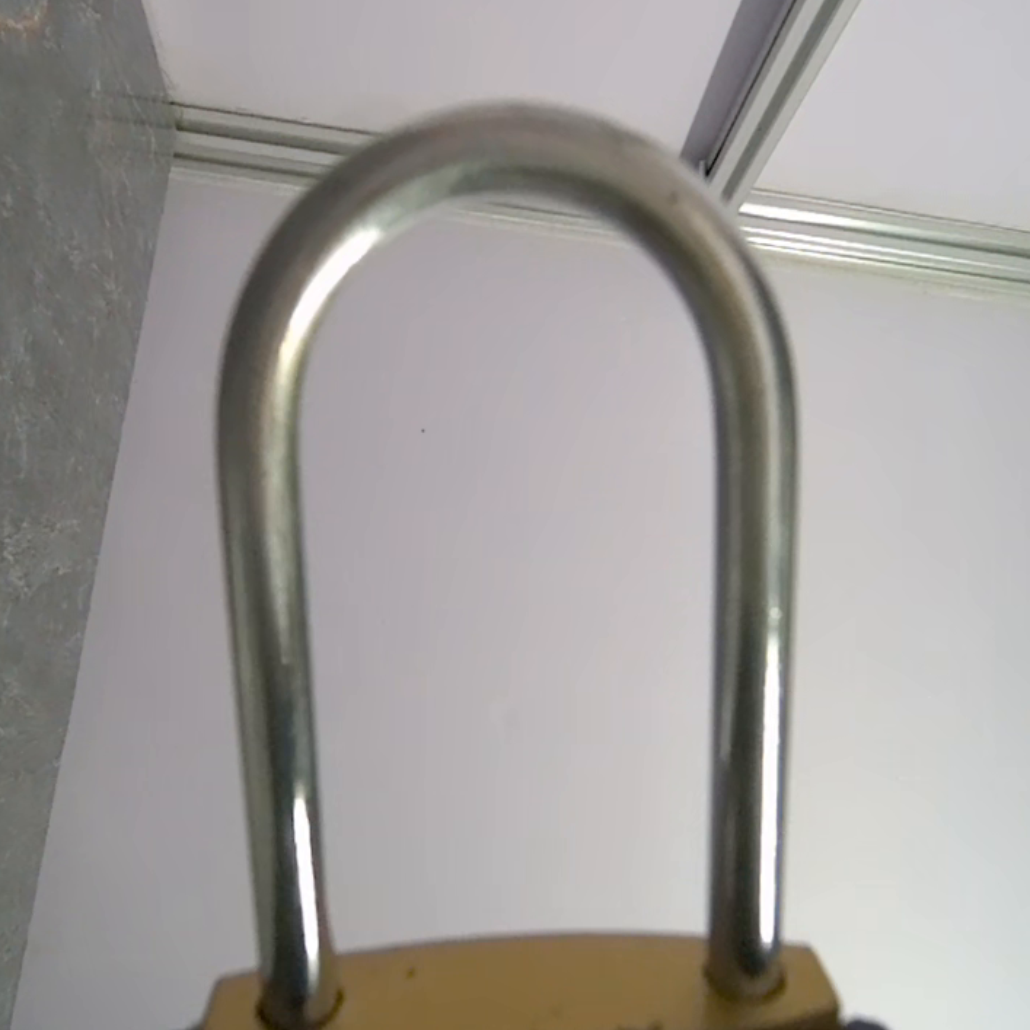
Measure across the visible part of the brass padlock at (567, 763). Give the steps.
Actual span ≈ 4.5 cm
Opposite edges: (244, 763), (783, 763)
Apparent span = 783 − 244 = 539 px
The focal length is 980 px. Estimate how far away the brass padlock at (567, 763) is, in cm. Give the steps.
Depth = focal length × actual span ÷ apparent span = 980 × 4.5 ÷ 539 = 8.2 cm
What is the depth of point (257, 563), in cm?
7.7
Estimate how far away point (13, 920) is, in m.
0.51
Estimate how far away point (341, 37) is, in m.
0.63
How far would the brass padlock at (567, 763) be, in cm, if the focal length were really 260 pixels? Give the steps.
Depth = focal length × actual span ÷ apparent span = 260 × 4.5 ÷ 539 = 2.2 cm
